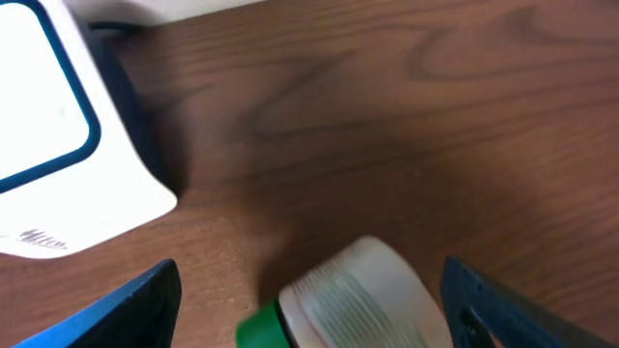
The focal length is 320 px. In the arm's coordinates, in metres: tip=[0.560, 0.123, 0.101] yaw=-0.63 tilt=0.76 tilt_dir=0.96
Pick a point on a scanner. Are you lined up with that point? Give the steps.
Scanner: pixel (53, 145)
Spot straight below the gripper: (311, 283)
Error right in the image ≈ -0.115 m
Error up in the image ≈ 0.059 m
Image right, in the arm's axes = (cos(yaw), sin(yaw)) = (cos(-0.63), sin(-0.63)) = (0.808, -0.589)
Image up, in the arm's axes = (-sin(yaw), cos(yaw)) = (0.589, 0.808)
Move = error right × image right + error up × image up = -0.115 × (0.808, -0.589) + 0.059 × (0.589, 0.808) = (-0.058, 0.115) m
Target = tip + move = (0.560, 0.123) + (-0.058, 0.115) = (0.502, 0.238) m
Distance to move = √((-0.058)² + 0.115²) = 0.129 m
Lined up (within 0.02 m)? 0.129 ≥ 0.02, so no
